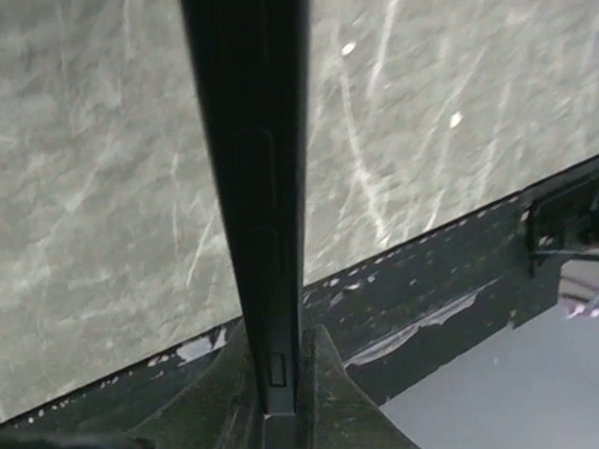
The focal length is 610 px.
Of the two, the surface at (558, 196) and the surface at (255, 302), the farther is the surface at (558, 196).
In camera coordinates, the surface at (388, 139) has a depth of 38.8 cm.
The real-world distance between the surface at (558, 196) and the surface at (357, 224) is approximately 21.0 cm.
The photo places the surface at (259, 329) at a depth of 9.1 cm.
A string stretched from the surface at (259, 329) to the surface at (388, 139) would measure 31.1 cm.
